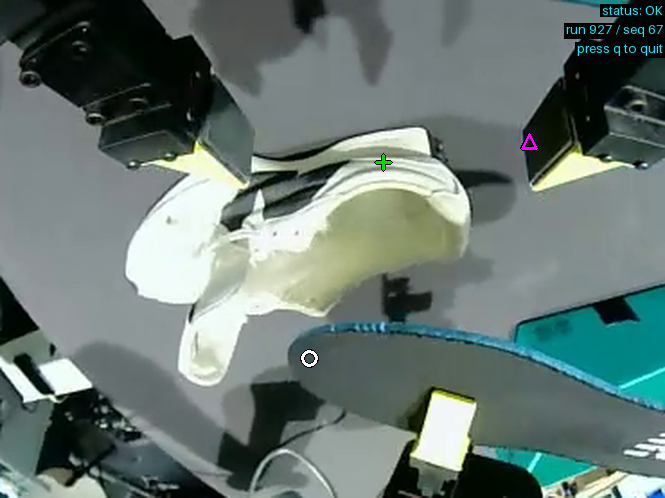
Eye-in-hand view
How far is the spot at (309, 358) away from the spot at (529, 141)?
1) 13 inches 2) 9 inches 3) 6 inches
3
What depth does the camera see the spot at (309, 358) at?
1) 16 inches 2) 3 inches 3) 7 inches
3
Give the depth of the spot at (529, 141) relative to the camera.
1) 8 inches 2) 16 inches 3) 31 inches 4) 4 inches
4
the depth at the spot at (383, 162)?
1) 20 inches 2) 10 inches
2
